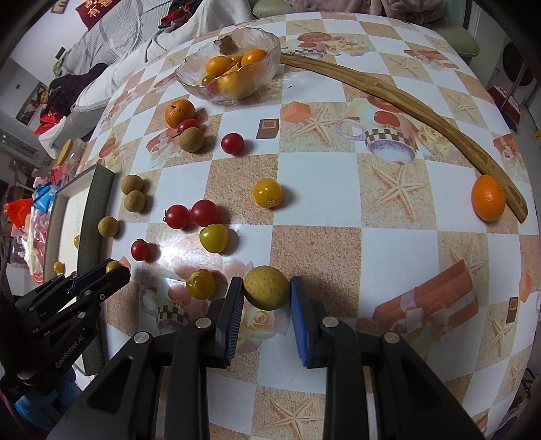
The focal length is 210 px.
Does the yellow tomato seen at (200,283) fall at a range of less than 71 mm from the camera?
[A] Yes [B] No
B
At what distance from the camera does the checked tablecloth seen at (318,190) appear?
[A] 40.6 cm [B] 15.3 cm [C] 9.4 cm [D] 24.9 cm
B
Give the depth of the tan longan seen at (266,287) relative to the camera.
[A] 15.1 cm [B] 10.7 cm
B
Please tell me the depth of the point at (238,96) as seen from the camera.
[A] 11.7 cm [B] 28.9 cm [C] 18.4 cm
C
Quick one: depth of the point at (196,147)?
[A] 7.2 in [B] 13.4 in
A
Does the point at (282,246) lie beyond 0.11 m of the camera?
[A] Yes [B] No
A
